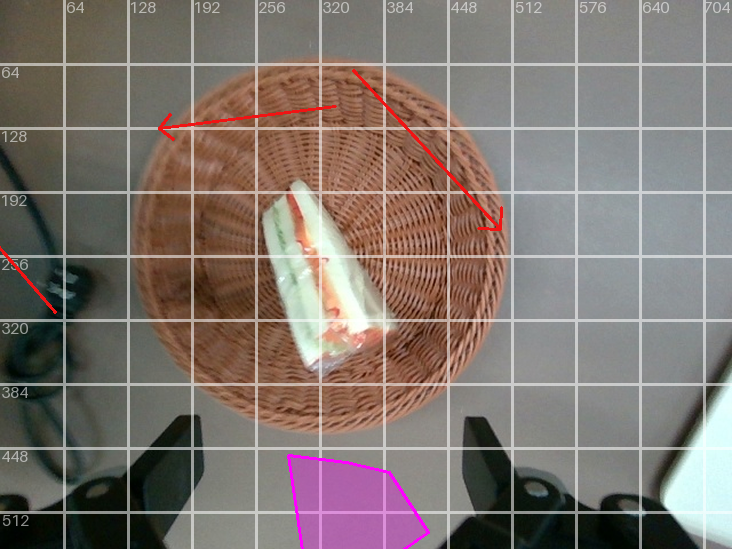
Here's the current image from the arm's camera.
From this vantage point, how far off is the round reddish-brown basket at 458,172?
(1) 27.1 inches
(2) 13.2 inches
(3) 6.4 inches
2
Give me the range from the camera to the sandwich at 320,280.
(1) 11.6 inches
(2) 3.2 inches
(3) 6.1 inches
1
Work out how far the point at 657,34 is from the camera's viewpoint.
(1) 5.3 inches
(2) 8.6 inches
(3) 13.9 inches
3
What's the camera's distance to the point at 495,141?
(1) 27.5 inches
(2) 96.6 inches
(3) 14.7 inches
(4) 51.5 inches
3
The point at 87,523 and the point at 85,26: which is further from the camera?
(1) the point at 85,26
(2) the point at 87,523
1
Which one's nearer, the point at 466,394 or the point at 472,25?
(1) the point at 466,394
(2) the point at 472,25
2
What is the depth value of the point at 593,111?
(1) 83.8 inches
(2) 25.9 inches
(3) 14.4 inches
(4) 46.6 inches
3
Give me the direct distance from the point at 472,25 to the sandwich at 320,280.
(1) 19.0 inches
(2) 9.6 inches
2
